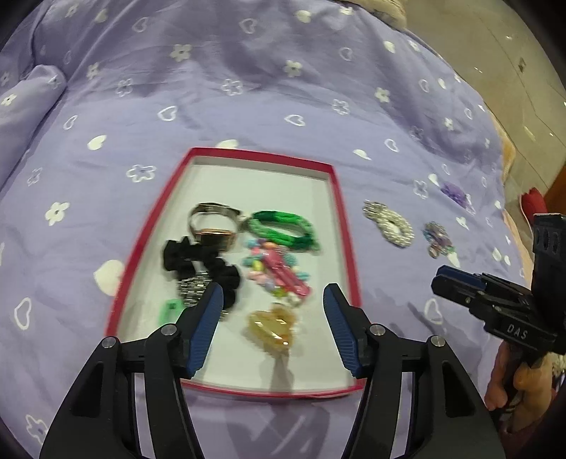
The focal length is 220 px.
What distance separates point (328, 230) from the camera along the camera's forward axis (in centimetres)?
26.0

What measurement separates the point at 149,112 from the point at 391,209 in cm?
45.9

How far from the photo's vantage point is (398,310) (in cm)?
20.6

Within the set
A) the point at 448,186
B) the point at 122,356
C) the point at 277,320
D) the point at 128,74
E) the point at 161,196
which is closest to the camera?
the point at 122,356

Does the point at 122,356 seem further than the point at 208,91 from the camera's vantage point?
No

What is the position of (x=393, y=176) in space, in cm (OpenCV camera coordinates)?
(22.5, -10.6, 35.6)

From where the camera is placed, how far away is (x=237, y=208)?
0.261 metres

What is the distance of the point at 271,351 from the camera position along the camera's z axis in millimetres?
167

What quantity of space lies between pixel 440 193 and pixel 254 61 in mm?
481

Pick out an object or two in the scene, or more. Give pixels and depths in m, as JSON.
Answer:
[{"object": "pink clip", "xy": [283, 272], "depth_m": 0.205}, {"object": "green clip", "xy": [170, 309], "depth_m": 0.168}, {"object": "bedspread", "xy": [248, 88], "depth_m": 0.374}, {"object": "black scrunchie", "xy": [198, 258], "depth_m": 0.196}, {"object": "red-rimmed tray", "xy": [345, 226], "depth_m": 0.236}, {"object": "watch", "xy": [212, 222], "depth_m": 0.242}]

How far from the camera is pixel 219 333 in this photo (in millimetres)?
171

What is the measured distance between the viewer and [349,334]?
7.6 cm

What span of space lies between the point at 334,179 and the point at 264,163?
0.102 m

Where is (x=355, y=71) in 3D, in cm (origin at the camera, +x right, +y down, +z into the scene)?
(20.1, -39.3, 39.6)

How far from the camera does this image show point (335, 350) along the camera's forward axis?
0.172 m

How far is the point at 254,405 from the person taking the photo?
0.127 m

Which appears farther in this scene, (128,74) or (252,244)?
(128,74)

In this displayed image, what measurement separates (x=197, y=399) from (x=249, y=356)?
0.195 feet
